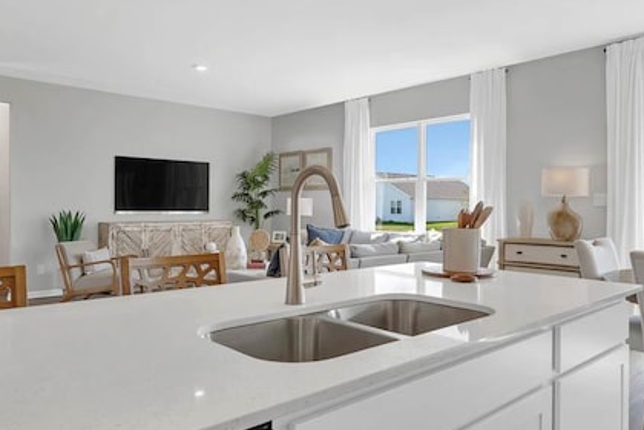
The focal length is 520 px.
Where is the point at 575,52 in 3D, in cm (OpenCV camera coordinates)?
(242, -154, 479)

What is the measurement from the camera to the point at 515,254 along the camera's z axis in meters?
4.88

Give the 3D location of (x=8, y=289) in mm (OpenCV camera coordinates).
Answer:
(-896, 213, 1551)

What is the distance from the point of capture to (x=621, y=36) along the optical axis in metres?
4.31

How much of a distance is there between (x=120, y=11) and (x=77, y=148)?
3.01 metres

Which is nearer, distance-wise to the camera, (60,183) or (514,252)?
(514,252)

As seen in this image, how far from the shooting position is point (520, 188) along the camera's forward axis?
5.29 meters

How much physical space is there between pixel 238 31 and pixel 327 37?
76cm

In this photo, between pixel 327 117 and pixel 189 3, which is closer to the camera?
pixel 189 3

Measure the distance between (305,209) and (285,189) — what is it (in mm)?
1063

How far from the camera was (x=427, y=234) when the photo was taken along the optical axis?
6.32 meters

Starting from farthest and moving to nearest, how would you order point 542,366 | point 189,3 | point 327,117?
point 327,117 → point 189,3 → point 542,366

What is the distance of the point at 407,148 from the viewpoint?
6677 millimetres

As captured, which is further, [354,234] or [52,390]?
[354,234]

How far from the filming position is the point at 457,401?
3.46 ft

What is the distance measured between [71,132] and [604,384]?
6492 millimetres

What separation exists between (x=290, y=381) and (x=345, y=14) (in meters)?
3.64

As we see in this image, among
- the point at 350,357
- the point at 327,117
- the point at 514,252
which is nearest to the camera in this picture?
the point at 350,357

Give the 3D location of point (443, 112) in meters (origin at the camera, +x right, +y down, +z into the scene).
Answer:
(1.45, -1.21, 6.06)

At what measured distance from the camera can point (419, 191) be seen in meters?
6.53

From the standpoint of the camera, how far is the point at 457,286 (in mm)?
1766

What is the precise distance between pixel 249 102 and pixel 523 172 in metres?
3.92

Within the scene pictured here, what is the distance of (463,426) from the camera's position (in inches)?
42.3
